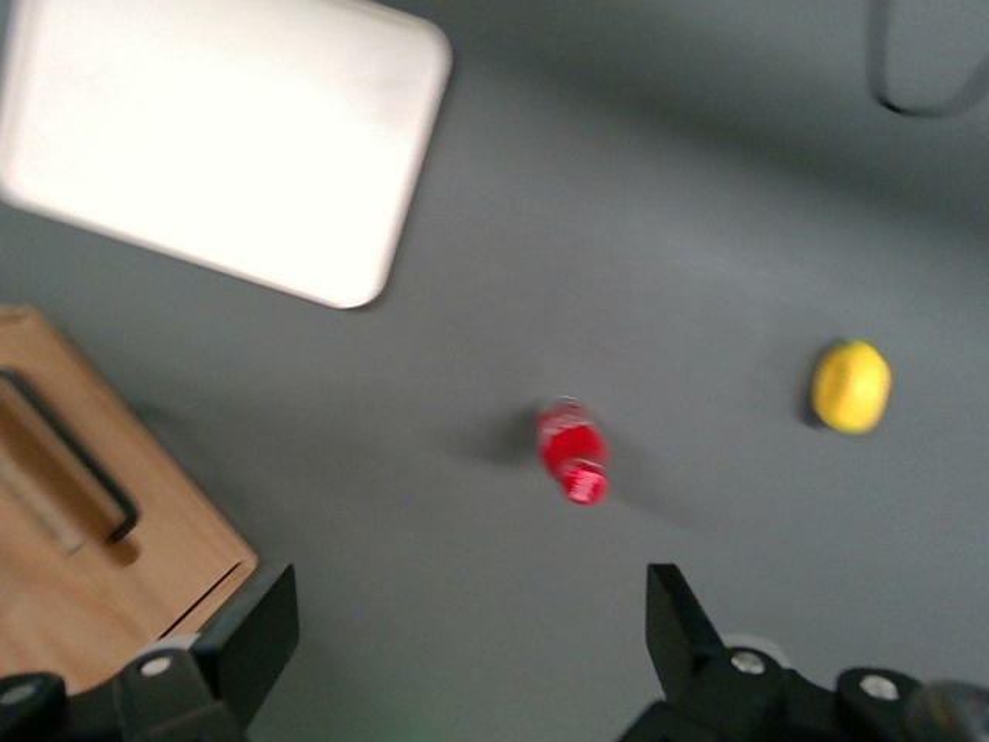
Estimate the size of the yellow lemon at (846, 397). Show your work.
Physical size ≈ 8.5 cm
Endpoints: (836, 430), (865, 343)
Size in the image = √((865 - 836)² + (430 - 343)²) = 92 px
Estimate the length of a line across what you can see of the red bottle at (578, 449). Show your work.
Physical size ≈ 5.0 cm
Endpoints: (548, 468), (601, 436)
Size in the image = √((601 - 548)² + (468 - 436)²) = 62 px
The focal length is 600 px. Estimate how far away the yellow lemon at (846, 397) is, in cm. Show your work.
Distance = focal length · physical size / size in the image = 600 · 8.5 / 92 = 55.4 cm
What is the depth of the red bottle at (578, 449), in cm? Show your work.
Distance = focal length · physical size / size in the image = 600 · 5.0 / 62 = 48.4 cm
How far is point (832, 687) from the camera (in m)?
0.632
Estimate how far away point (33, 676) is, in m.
0.098
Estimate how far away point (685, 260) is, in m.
0.566
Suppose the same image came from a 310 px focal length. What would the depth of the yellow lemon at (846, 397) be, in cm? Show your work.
Distance = focal length · physical size / size in the image = 310 · 8.5 / 92 = 28.6 cm
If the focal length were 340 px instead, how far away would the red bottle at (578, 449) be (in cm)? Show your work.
Distance = focal length · physical size / size in the image = 340 · 5.0 / 62 = 27.4 cm
